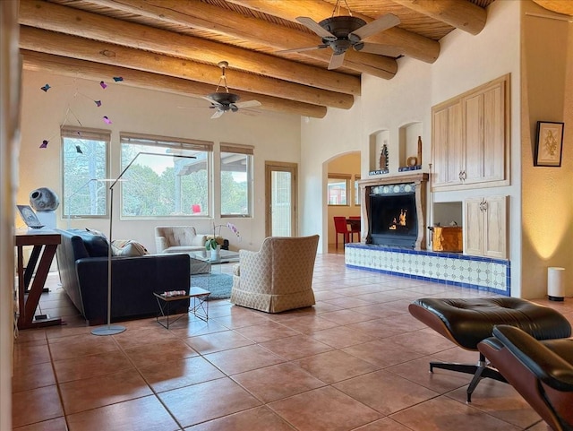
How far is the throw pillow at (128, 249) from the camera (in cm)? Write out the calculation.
Opposite edges: (111, 248), (146, 248)
True span: about 35.3 cm
Span in pixels = 146 - 111 = 35 px
Focal length: about 400 px
Distance = focal length * true span / span in pixels = 400 * 35.3 / 35 = 403.4 cm
